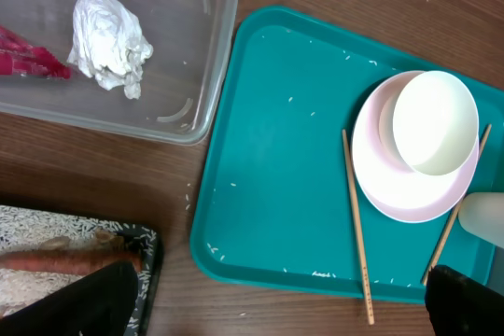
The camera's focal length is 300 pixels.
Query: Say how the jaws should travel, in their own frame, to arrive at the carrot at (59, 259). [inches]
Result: 8.4 in to the left, 5.1 in down and 5.8 in forward.
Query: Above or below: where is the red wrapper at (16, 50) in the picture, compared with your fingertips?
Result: Above.
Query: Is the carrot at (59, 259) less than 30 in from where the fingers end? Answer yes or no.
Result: Yes.
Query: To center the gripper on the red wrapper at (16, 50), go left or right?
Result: Left.
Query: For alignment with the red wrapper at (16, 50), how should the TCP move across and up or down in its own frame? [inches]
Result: 8.5 in to the left and 2.0 in up.
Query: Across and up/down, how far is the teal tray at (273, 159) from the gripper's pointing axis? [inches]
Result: 0.4 in to the left and 2.7 in down.
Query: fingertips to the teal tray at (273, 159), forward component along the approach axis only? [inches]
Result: 9.6 in.
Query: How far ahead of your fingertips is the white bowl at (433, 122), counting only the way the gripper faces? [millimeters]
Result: 302 mm.
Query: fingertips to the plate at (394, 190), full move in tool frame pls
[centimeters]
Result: 14.1 cm to the right, 12.2 cm down and 26.2 cm forward.
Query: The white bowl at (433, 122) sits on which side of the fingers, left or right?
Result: Right.
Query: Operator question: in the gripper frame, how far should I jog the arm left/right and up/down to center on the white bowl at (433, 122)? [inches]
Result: 7.6 in to the right and 1.7 in down.
